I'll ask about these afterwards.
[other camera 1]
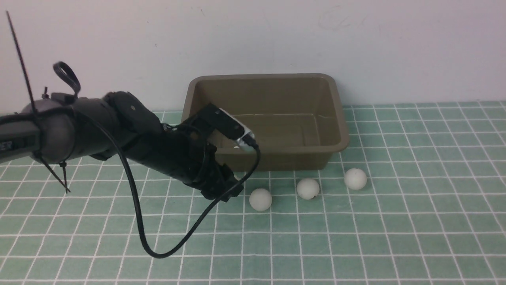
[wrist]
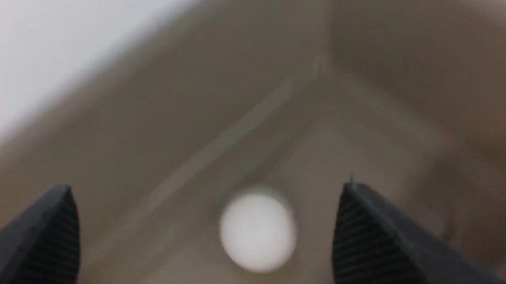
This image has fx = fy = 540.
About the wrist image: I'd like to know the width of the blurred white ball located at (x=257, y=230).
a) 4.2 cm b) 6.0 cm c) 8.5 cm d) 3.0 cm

a

